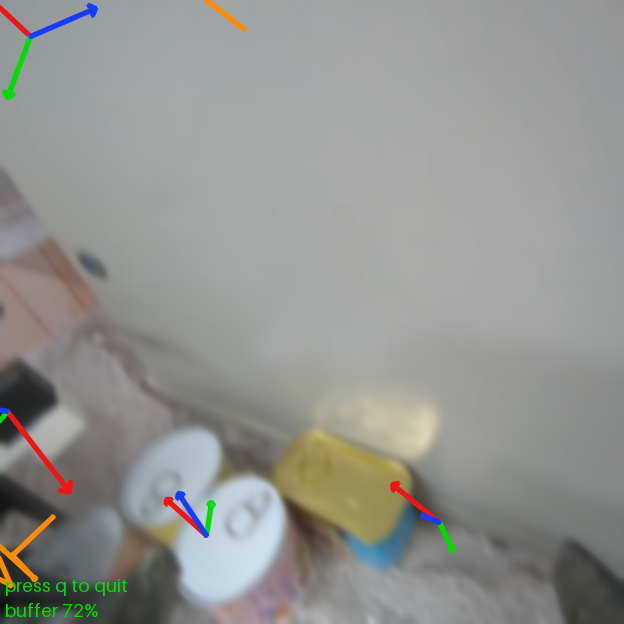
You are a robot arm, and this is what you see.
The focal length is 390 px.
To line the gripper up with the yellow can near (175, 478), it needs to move 136 mm to the left.
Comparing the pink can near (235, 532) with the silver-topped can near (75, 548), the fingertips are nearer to the pink can.
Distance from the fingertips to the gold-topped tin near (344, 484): 184 mm.
